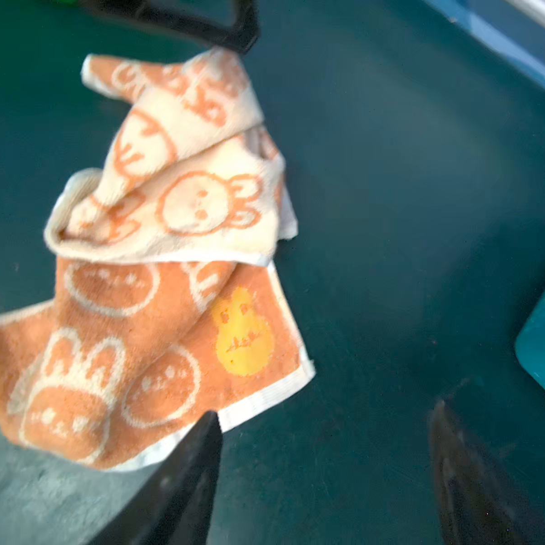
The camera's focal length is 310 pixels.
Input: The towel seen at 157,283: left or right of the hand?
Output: Confirmed: left.
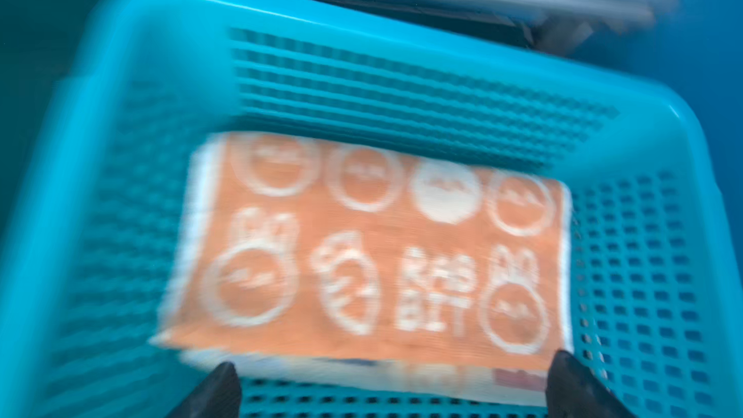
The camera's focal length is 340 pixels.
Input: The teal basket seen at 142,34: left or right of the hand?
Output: Confirmed: left.
